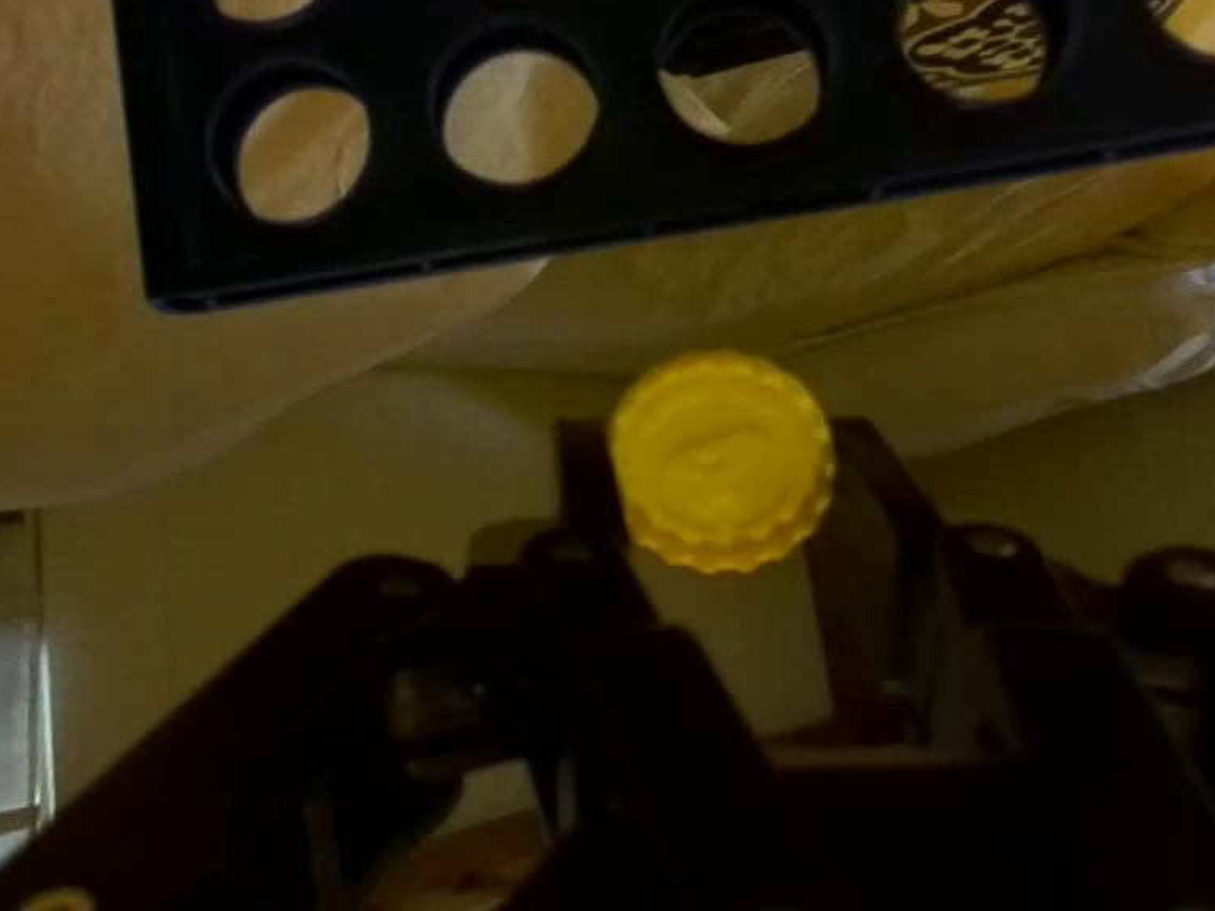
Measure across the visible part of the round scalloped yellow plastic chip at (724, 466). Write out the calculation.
Real size ≈ 3.0 cm
Edge pixels: (701, 354), (747, 571)
Size in pixels = sqrt((747 - 701)^2 + (571 - 354)^2) = 222 px
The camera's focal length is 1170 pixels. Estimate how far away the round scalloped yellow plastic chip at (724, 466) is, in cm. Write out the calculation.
Depth = focal length * real size / size in pixels = 1170 * 3.0 / 222 = 15.8 cm
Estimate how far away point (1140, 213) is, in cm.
110.8
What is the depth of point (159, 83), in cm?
18.2
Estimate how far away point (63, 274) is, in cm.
47.9
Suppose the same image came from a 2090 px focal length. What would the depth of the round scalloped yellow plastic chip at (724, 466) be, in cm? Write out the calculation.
Depth = focal length * real size / size in pixels = 2090 * 3.0 / 222 = 28.2 cm
